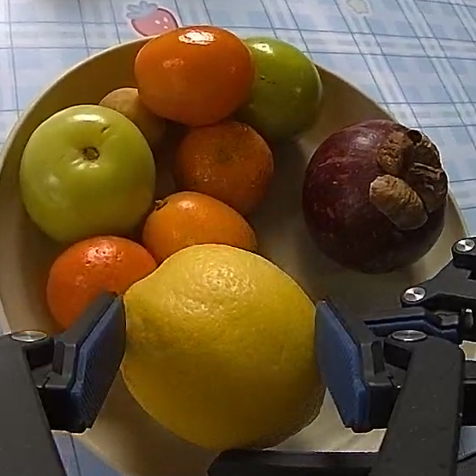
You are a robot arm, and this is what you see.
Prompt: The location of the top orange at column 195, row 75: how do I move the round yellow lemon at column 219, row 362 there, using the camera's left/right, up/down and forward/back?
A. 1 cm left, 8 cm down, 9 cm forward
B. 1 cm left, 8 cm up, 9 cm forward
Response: B

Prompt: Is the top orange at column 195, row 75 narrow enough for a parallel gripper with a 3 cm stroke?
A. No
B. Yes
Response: A

